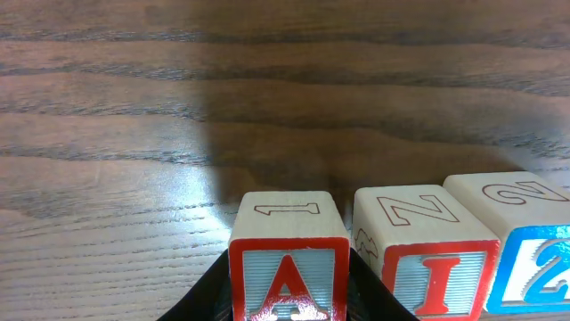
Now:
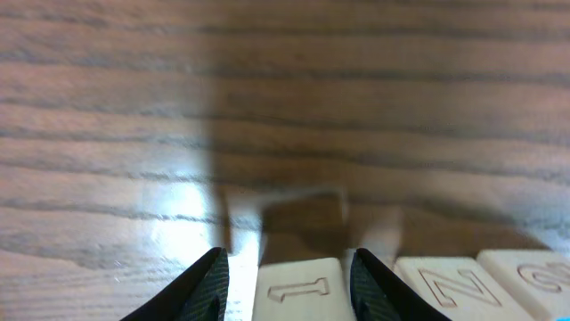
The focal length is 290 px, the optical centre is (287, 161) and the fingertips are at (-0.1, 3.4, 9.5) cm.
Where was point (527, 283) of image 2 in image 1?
[491, 199]
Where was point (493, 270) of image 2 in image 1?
[458, 192]
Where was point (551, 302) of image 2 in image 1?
[512, 214]
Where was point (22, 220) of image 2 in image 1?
out of view
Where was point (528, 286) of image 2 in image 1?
[491, 203]
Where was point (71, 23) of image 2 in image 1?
out of view
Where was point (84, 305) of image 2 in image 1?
[39, 257]
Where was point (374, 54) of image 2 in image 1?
out of view
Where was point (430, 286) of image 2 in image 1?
[386, 210]
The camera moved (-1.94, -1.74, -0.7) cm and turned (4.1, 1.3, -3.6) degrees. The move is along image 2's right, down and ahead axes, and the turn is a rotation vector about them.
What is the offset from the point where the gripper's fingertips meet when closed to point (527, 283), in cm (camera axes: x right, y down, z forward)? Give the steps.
Same point in image 1: (491, 199)
Lens distortion: small
Corrected for the turn = (491, 199) rotated by (-4.1, -1.3, 3.6) degrees = (481, 232)
Shift in y = 232 - 283 = -51 px
Pixels from centre = 232 - 161 = 71 px
Depth = (focal length · move down - pixels from centre · move ahead) / shift = (290 · (-1.74) - 71 · (-0.7)) / (-51) = (-504.6 - (-49.7)) / (-51) = -454.9 / (-51) = 8.9 cm
Right of the camera = (x - centre x) · depth / focal length = (527 - 287) · 8.9 / 290 = 7.4 cm
Down from the camera = (y - centre y) · depth / focal length = (283 - 161) · 8.9 / 290 = 3.7 cm
From the fingertips = (right, down, depth) - fingertips = (7.4, 3.7, 8.9) - (-0.1, 3.4, 9.5) = (7.5, 0.3, -0.6) cm
Between the fingers? no
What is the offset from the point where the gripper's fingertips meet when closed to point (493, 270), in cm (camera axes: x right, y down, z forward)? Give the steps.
Same point in image 1: (458, 192)
Lens distortion: small
Corrected for the turn = (458, 192) rotated by (-4.1, -1.3, 3.6) degrees = (448, 223)
Shift in y = 223 - 270 = -47 px
Pixels from centre = 223 - 161 = 62 px
Depth = (focal length · move down - pixels from centre · move ahead) / shift = (290 · (-1.74) - 62 · (-0.7)) / (-47) = (-504.6 - (-43.4)) / (-47) = -461.2 / (-47) = 9.8 cm
Right of the camera ≈ 7.1 cm
Down from the camera ≈ 3.8 cm
From the fingertips = (right, down, depth) - fingertips = (7.1, 3.8, 9.8) - (-0.1, 3.4, 9.5) = (7.2, 0.4, 0.3) cm
Between the fingers? no
